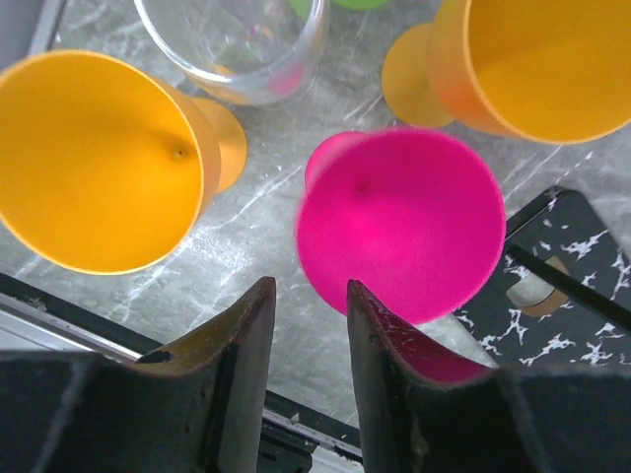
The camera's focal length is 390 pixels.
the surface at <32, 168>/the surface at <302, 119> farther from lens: the surface at <302, 119>
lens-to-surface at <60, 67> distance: 13 cm
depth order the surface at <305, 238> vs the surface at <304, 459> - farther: the surface at <304, 459>
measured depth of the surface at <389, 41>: 28 cm
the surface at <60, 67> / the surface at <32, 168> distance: 5 cm
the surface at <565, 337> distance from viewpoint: 34 cm
